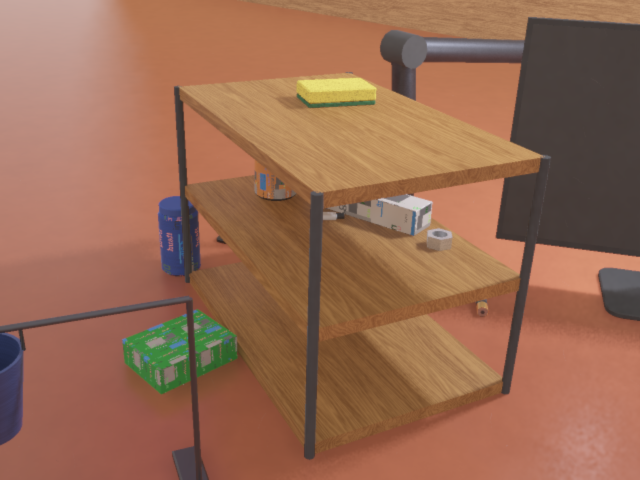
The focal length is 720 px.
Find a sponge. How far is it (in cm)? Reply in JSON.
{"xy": [335, 92], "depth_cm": 99.4}
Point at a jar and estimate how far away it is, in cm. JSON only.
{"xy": [175, 237], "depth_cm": 120.2}
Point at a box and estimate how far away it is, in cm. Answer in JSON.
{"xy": [170, 351], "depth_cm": 96.6}
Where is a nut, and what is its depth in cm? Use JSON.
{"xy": [439, 239], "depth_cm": 95.2}
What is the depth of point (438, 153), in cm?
83.0
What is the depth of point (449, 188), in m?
1.663
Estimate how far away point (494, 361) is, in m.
1.037
